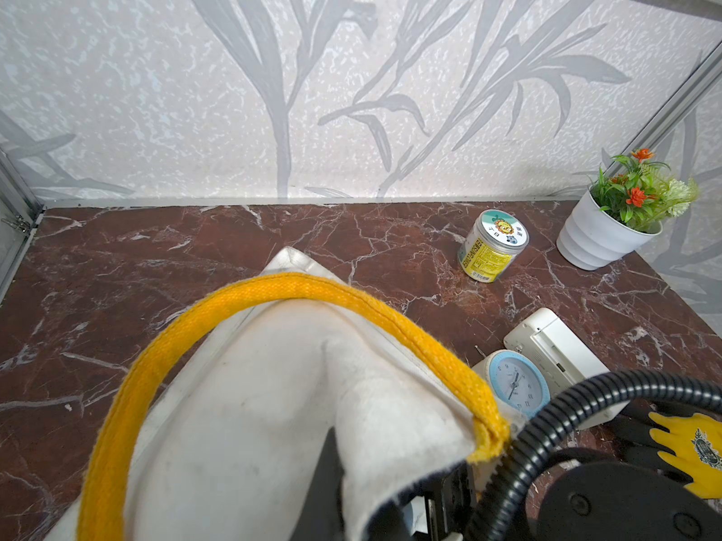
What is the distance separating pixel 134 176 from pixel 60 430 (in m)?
0.351

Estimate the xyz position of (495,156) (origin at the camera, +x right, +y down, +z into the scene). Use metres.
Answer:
(0.288, -0.230, 0.659)

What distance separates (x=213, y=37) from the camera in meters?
0.378

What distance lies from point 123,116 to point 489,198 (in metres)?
0.695

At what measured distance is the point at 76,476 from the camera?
0.898ft

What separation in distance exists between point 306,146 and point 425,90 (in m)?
0.218

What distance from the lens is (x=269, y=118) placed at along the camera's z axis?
0.472 metres

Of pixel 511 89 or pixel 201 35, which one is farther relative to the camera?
pixel 511 89

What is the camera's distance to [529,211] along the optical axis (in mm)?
704

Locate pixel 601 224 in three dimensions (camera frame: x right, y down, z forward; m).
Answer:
(0.419, -0.076, 0.540)

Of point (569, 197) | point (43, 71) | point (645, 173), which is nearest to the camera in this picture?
point (43, 71)

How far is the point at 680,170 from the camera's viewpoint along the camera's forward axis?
681mm

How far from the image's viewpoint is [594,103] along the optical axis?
0.628 meters

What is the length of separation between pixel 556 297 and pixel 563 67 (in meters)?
0.385

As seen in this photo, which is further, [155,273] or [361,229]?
[361,229]

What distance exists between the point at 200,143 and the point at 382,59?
1.002ft

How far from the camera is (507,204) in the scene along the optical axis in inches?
27.63

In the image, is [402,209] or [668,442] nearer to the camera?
[668,442]

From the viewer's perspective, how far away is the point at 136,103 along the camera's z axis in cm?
40.6

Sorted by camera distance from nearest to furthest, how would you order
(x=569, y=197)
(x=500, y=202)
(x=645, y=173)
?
(x=645, y=173)
(x=500, y=202)
(x=569, y=197)

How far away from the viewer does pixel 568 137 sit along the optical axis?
677 mm

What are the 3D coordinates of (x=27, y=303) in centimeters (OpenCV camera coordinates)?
(-40.0, 3.7, 35.1)

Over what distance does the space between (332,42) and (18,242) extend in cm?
53.6
